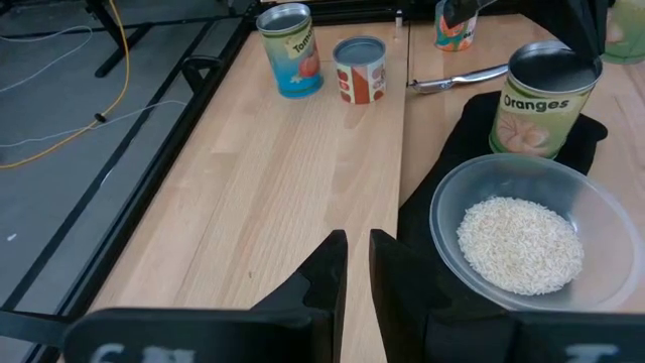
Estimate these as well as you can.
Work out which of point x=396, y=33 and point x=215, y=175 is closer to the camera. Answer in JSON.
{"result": "point x=215, y=175"}

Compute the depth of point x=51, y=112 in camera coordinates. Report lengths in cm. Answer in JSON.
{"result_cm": 242.1}

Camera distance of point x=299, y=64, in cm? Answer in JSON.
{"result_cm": 41.5}

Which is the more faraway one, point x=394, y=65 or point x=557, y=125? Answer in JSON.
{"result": "point x=394, y=65"}

